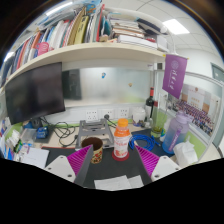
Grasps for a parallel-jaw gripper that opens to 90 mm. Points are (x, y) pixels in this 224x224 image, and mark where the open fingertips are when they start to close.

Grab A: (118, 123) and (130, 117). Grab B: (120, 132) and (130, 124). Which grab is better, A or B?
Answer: B

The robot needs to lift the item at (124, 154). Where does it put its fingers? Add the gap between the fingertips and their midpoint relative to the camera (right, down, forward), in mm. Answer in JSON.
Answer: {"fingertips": [[113, 127], [130, 128]], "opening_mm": 66, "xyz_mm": [36, 62, 321]}

